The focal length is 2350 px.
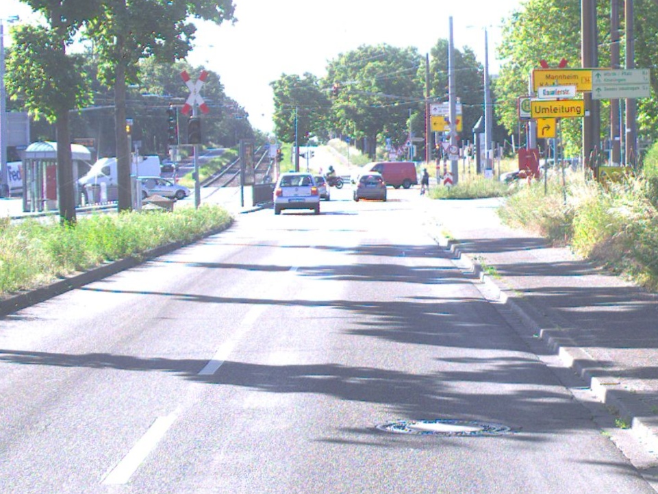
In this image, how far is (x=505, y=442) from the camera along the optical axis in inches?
510

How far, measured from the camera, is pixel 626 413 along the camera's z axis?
14393 millimetres

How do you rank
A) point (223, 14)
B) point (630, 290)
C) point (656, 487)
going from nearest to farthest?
point (656, 487), point (630, 290), point (223, 14)

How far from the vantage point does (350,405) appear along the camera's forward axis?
48.5 feet

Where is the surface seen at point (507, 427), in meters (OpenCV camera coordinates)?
(1.05, 1.05, 13.75)

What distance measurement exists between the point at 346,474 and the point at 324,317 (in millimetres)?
12297

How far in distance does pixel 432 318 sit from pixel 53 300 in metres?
5.43

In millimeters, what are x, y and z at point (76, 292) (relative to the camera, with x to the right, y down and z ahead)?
(-3042, 549, 28408)

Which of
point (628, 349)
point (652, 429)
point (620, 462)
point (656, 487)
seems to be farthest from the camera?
point (628, 349)

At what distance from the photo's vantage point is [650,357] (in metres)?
17.6

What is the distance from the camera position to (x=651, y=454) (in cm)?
1245

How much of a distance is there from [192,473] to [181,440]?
1486mm

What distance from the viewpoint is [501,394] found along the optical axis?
15674 millimetres

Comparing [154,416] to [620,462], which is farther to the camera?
[154,416]

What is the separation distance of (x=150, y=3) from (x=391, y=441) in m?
38.5

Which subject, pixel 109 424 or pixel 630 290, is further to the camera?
pixel 630 290

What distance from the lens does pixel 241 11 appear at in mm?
53466

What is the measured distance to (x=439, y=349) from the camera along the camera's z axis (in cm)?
1924

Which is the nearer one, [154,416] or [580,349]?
[154,416]

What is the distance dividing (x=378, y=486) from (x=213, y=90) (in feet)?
182

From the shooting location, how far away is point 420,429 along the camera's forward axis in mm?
13492

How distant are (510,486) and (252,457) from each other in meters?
1.74

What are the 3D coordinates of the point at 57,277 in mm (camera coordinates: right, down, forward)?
(-3293, 374, 28703)
